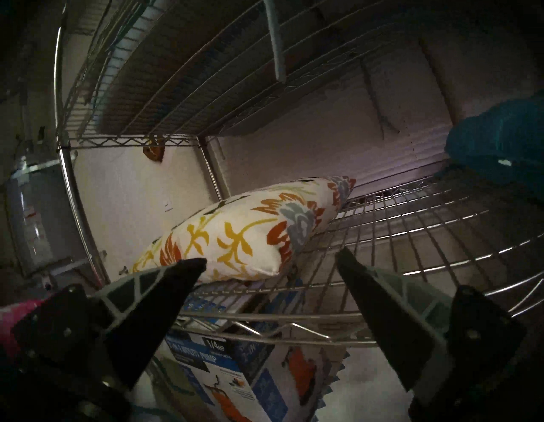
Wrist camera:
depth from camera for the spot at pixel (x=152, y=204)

1.12 meters

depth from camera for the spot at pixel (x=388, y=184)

0.61 meters

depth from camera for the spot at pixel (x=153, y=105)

0.41 meters

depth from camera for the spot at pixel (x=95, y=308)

0.06 meters

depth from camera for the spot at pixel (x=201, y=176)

0.86 meters

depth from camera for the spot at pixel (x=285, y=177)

0.77 meters

